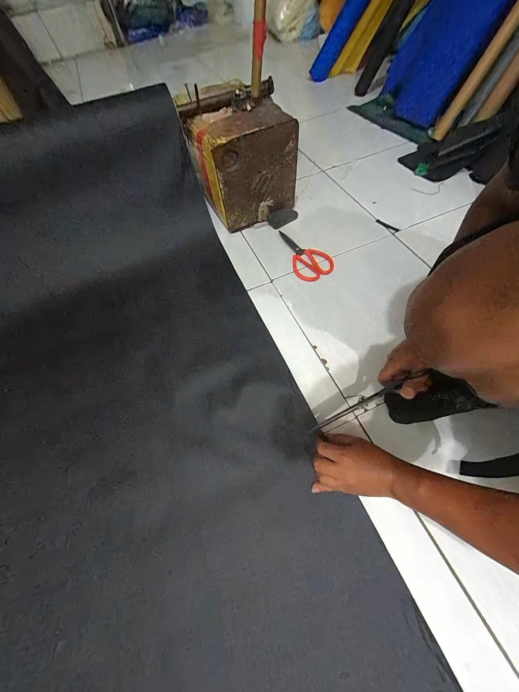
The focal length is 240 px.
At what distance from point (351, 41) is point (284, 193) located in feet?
3.614

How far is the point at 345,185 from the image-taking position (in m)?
0.840

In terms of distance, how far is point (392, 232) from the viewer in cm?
71.2

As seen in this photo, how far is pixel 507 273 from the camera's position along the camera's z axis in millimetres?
163

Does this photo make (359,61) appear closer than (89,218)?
No

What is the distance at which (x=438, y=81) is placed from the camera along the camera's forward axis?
903mm

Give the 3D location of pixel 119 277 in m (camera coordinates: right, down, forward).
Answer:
(-0.366, -0.180, 0.622)

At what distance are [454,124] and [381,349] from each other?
3.123 ft

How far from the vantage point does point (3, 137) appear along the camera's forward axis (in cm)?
59.4

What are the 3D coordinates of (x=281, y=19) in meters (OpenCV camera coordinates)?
(0.127, -1.923, 1.396)

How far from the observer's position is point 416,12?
90.0 centimetres

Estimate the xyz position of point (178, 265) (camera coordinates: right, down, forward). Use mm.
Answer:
(-209, -211, 617)

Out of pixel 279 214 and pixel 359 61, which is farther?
pixel 359 61

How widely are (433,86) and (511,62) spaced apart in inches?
9.80

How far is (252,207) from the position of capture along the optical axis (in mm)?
722

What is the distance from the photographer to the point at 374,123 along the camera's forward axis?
101.1 cm

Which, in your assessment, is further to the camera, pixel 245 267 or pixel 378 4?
pixel 378 4

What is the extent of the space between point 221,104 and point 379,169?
57.7 centimetres

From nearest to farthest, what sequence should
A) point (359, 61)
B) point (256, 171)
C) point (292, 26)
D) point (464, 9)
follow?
point (256, 171) < point (464, 9) < point (359, 61) < point (292, 26)

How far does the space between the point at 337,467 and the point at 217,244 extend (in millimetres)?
665

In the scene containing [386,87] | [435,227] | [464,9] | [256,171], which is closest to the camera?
[256,171]

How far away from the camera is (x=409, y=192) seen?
2.619 ft

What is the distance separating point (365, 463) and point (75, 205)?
39.37 inches
